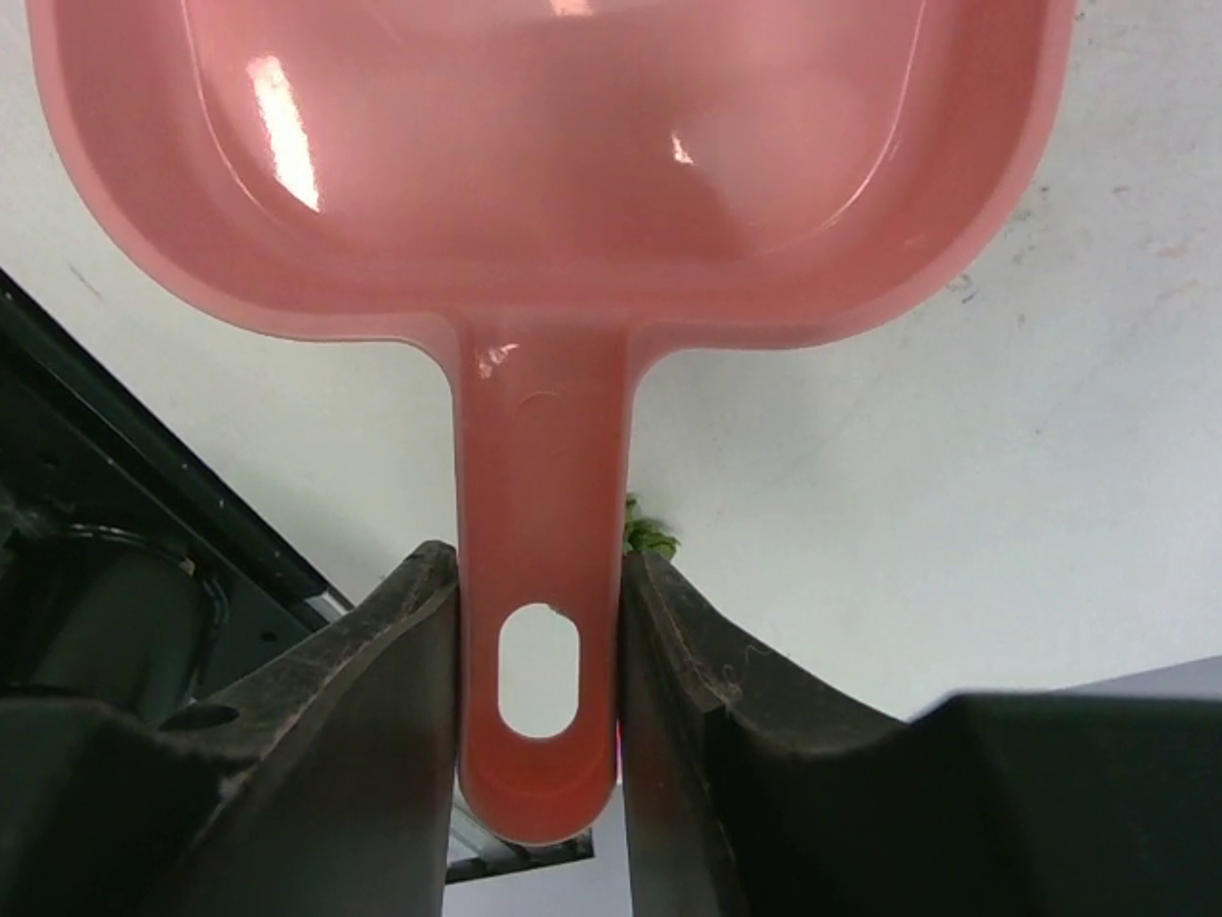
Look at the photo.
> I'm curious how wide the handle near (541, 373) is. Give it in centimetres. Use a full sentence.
The physical width of the handle near (541, 373) comes out to 2.2 centimeters.
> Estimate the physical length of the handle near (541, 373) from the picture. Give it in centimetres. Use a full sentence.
The overall length of the handle near (541, 373) works out to 7.3 centimeters.
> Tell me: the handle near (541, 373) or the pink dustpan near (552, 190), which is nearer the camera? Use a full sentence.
Of the two, the handle near (541, 373) and the pink dustpan near (552, 190), the one nearest the camera is the handle.
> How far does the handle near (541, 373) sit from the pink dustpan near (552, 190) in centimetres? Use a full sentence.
From the pink dustpan near (552, 190) to the handle near (541, 373) it is 4.0 centimeters.
